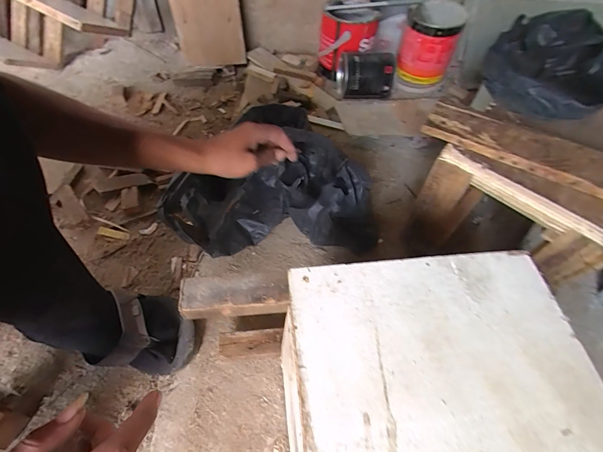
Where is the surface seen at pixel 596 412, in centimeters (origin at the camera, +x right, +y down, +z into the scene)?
(22.8, 14.4, 24.9)

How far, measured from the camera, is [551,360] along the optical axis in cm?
26.8

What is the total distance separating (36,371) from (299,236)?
0.458 m

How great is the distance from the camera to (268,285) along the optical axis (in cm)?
29.8

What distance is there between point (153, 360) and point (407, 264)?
14.69 inches

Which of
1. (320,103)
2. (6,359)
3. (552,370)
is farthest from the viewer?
(320,103)

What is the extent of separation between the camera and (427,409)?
9.53 inches

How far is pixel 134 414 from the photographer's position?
0.212 meters

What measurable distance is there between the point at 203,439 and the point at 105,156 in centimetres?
37.9

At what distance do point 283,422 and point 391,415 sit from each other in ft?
0.794

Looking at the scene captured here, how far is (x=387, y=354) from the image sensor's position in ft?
0.860

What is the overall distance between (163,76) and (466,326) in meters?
1.023

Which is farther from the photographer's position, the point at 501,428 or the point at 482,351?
the point at 482,351

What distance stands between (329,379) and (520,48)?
0.580 metres

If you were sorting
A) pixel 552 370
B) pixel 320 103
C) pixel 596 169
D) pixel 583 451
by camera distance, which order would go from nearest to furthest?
pixel 583 451, pixel 552 370, pixel 596 169, pixel 320 103

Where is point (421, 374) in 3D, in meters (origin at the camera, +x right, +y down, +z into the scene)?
(0.095, 0.118, 0.256)

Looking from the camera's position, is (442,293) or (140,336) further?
(140,336)

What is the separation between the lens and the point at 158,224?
64.6cm

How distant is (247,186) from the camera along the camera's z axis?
565 millimetres

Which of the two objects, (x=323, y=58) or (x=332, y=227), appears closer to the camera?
(x=332, y=227)

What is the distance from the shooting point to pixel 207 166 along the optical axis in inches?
16.56

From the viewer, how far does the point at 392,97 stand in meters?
0.871

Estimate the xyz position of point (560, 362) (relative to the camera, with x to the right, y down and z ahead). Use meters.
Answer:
(0.215, 0.114, 0.268)
